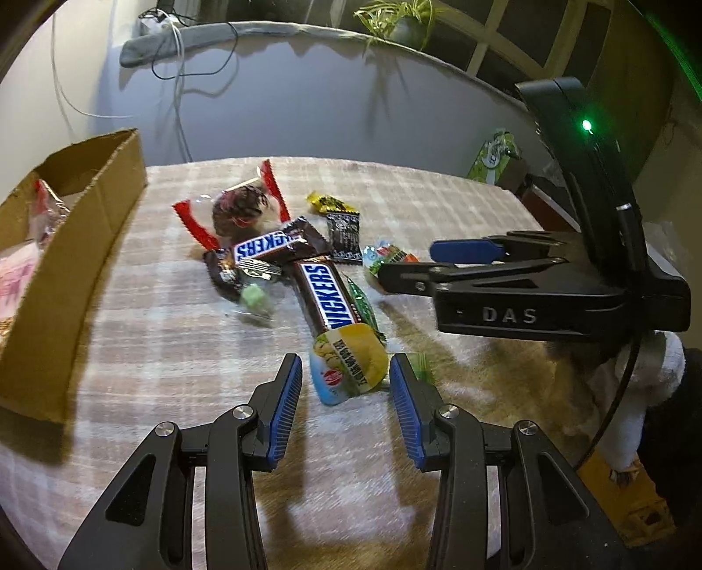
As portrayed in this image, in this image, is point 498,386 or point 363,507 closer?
point 363,507

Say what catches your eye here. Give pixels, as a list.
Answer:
- cardboard box (84, 246)

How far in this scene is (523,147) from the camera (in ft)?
2.558

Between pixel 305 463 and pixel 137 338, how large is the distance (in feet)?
0.393

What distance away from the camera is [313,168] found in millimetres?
282

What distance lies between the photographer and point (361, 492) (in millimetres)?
105

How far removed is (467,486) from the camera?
0.044m

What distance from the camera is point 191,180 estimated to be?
0.226m

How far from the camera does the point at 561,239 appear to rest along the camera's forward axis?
0.124 metres

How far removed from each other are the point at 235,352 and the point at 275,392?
0.063 m

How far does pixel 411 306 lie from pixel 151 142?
729 millimetres

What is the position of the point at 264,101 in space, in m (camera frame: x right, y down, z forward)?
(-0.196, -0.455, 0.512)

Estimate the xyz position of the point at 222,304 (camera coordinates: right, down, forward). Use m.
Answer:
(-0.077, 0.008, 0.156)

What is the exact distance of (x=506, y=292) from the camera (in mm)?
85

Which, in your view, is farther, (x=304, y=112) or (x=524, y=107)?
(x=524, y=107)

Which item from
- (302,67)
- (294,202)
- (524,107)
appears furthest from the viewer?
(524,107)

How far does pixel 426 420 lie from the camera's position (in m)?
0.072

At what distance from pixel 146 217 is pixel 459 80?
32.69 inches
